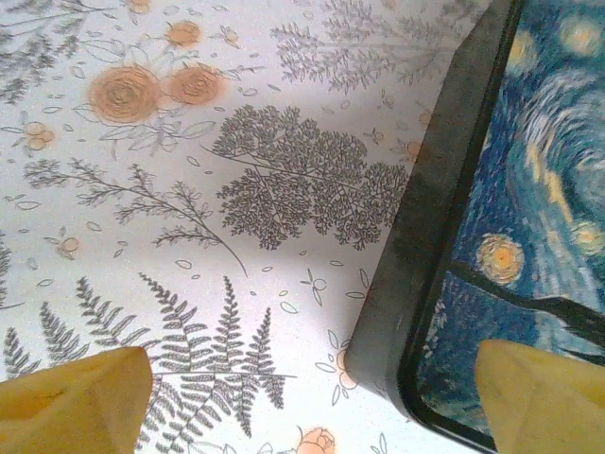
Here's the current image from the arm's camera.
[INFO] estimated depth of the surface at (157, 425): 6.8 inches.
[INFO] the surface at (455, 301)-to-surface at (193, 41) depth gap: 4.5 inches.
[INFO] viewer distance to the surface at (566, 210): 5.3 inches.
